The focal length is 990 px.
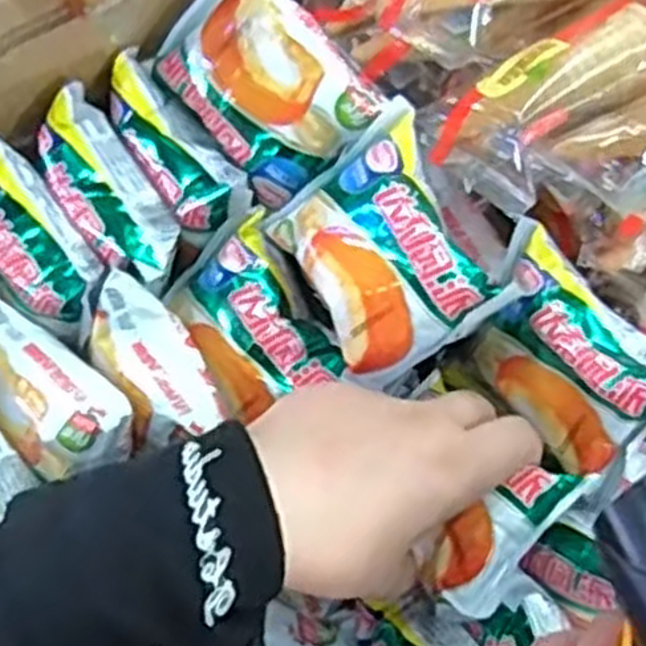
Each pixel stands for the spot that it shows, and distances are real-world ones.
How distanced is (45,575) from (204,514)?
1.81 inches

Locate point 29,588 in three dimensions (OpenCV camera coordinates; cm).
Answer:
(-8.0, 7.3, 27.8)

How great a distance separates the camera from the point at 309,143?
405 mm

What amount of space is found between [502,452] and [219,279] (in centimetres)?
14.2

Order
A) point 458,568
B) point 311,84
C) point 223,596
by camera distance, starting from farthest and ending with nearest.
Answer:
point 311,84 > point 458,568 > point 223,596

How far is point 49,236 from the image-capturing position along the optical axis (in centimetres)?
41.9

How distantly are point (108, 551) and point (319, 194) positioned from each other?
17.4cm

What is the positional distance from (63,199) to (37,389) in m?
0.085

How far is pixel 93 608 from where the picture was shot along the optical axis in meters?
0.278

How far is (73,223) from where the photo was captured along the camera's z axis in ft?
1.372

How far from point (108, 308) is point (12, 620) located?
0.153 metres

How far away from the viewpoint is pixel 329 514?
0.304 metres

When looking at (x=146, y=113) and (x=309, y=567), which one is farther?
(x=146, y=113)

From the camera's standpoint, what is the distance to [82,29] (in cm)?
41.4

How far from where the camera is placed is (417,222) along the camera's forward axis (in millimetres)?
369

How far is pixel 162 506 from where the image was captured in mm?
290

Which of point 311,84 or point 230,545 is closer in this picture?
point 230,545

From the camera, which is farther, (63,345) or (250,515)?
(63,345)

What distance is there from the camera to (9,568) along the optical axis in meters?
0.282

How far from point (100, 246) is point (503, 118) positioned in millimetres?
172

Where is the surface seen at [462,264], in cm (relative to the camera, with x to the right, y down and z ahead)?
(5.2, -2.2, 36.8)

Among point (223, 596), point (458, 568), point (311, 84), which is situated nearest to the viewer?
point (223, 596)

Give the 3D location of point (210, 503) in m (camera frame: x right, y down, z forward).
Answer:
(-0.033, 0.052, 0.290)
